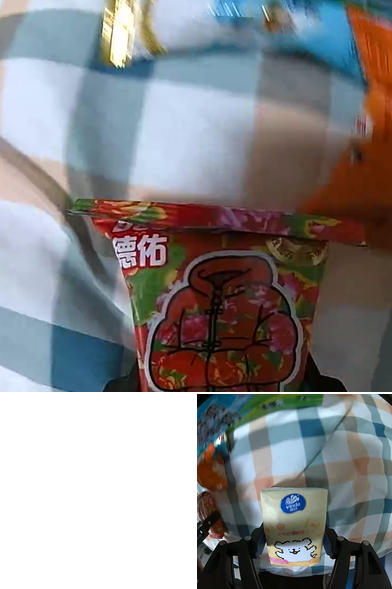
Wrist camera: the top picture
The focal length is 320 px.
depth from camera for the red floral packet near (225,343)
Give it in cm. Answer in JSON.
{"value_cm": 8.1}

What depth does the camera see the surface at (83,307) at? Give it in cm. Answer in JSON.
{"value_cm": 10.5}

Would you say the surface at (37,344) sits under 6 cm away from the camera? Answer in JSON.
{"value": false}

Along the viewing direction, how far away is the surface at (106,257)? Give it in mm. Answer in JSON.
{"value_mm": 109}

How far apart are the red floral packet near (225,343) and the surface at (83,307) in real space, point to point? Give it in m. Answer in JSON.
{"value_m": 0.055}

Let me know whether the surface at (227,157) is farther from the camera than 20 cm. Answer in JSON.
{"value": false}

